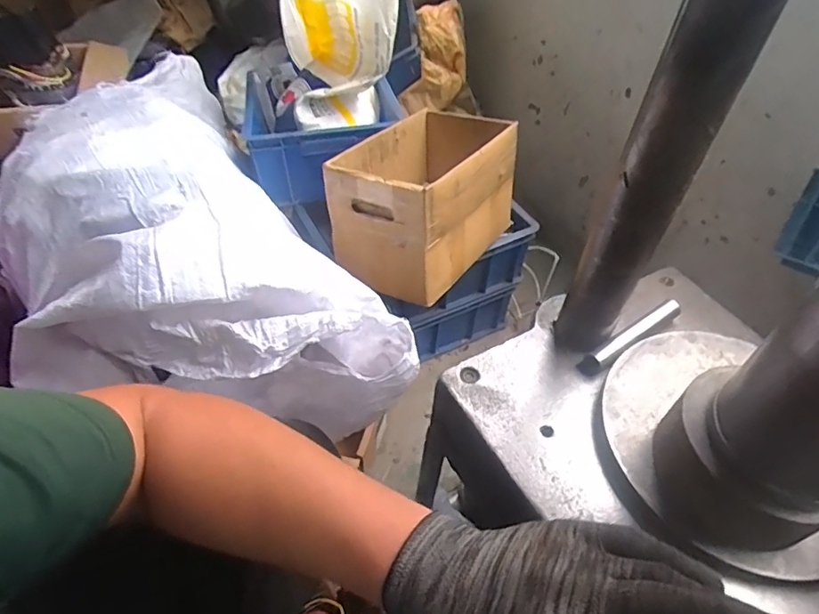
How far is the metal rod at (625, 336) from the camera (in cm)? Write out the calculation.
Opposite edges: (579, 371), (679, 303)
True span ~ 14.2 cm
Span in pixels = sqrt((679 - 579)**2 + (371 - 303)**2) = 121 px
Focal length ~ 530 px
Depth = focal length * true span / span in pixels = 530 * 14.2 / 121 = 62.2 cm
